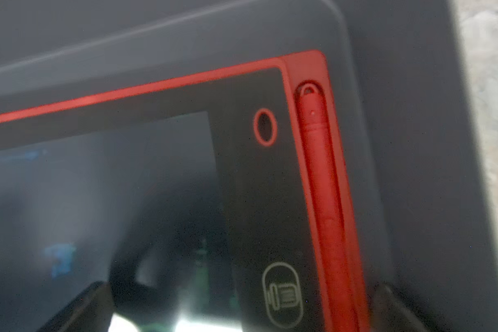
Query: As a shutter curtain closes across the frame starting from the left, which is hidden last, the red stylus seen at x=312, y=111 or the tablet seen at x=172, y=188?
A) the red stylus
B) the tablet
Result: A)
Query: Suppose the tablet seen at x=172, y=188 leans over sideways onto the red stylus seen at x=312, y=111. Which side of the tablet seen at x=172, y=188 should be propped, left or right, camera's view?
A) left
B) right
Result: B)
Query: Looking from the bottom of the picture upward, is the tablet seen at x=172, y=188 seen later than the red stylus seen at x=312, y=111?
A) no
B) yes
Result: A)
